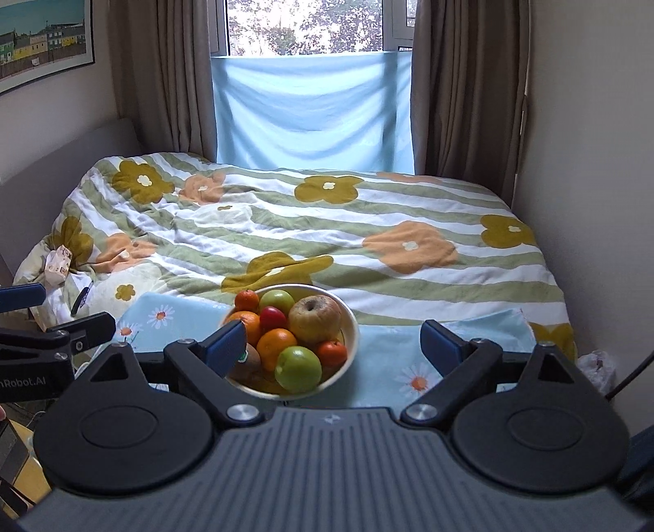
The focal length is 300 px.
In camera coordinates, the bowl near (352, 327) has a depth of 41.0 cm.
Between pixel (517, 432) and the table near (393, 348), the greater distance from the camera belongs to the table near (393, 348).
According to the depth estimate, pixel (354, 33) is 128.9 cm from the camera.
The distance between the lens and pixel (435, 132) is 139.2 cm.
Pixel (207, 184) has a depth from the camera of 133.5 cm.
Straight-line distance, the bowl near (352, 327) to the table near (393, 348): 6.9 cm.
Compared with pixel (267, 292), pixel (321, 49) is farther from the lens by 90.8 cm.
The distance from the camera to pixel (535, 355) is 7.4 cm.
